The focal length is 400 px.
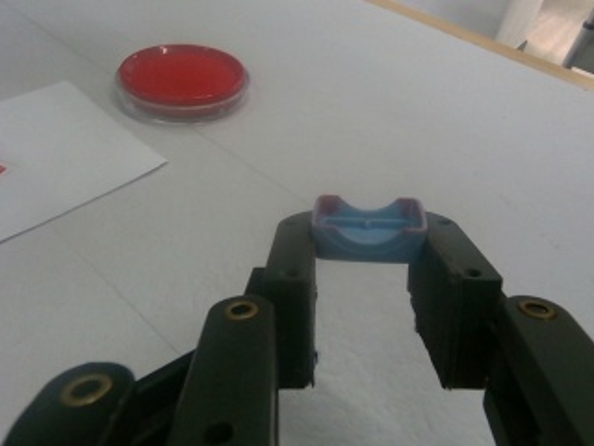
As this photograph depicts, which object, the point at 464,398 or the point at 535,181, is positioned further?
the point at 535,181

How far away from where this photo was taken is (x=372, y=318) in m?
0.159

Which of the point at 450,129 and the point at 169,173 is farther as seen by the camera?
the point at 450,129

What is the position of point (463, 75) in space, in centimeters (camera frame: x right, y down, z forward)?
(13.9, -12.4, 32.7)

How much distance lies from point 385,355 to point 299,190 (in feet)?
0.312

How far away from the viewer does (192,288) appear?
162 mm

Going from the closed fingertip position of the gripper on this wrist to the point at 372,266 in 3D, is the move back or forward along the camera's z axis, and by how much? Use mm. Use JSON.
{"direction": "forward", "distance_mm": 66}

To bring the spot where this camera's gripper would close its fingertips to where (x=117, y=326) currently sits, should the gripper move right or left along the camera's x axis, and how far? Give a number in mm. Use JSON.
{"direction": "left", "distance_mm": 81}

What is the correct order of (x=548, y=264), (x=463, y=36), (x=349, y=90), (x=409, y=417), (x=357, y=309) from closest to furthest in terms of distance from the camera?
(x=409, y=417), (x=357, y=309), (x=548, y=264), (x=349, y=90), (x=463, y=36)

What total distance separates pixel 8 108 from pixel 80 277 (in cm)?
13.5

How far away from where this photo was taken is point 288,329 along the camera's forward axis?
67mm

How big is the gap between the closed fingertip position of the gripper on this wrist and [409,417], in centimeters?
6.6

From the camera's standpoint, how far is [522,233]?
20.1cm

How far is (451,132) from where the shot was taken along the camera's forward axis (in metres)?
0.262

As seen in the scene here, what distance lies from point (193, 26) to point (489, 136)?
251 mm

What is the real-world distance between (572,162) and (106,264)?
277 mm

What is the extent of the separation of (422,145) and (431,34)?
200 millimetres

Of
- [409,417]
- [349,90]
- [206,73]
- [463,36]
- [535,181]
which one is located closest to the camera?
[409,417]

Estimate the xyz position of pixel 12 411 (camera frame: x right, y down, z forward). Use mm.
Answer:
(-85, 57, 127)

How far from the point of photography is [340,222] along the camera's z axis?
0.271 feet

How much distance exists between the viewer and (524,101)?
0.306m

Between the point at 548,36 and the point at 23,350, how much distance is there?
2.842 metres

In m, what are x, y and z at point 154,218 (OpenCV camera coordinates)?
(-0.063, -0.002, 0.187)

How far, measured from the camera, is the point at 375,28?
379 millimetres

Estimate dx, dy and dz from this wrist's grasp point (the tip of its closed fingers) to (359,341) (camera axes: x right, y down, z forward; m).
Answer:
(0.006, 0.038, 0.040)

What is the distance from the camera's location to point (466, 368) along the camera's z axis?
68mm
